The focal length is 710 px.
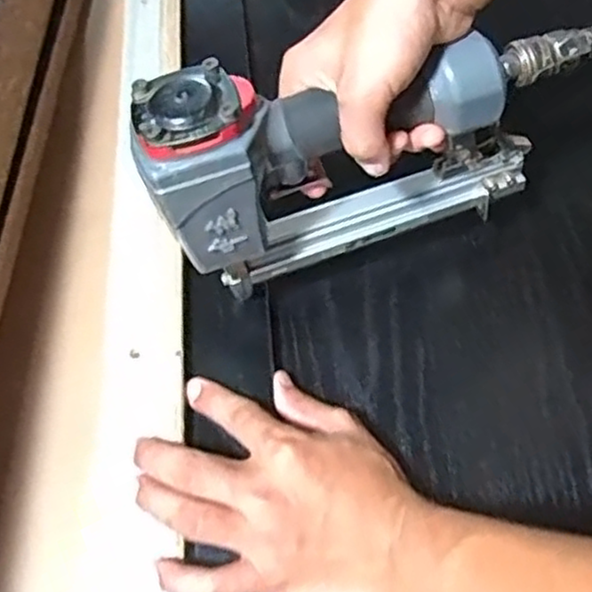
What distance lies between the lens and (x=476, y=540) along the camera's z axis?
0.346 metres

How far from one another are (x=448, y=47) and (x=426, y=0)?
0.043 metres

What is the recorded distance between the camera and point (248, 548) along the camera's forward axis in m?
0.394

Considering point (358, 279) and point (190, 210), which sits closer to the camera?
point (190, 210)

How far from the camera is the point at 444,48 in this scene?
355 millimetres

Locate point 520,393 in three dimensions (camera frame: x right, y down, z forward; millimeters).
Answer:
(149, 61, 482)

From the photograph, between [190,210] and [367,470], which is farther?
[367,470]

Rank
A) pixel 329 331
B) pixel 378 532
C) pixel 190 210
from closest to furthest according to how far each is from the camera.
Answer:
pixel 190 210 → pixel 378 532 → pixel 329 331

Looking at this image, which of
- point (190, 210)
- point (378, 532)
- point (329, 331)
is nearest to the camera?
point (190, 210)

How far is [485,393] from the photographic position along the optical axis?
1.576 ft

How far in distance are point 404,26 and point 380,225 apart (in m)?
0.151

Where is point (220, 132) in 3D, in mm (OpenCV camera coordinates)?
(-35, -78, 328)

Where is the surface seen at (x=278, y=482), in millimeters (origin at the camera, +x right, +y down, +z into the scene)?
(-7, 91, 389)

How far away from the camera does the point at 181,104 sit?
33.0cm

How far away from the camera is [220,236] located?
0.380m

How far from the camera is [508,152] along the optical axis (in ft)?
1.449

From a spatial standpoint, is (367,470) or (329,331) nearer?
(367,470)

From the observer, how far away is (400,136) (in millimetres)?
370

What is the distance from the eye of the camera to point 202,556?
0.409 m

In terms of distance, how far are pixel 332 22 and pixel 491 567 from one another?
0.265m

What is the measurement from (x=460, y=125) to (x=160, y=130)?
0.525 ft

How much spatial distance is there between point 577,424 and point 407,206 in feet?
0.582

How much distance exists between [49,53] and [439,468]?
449mm
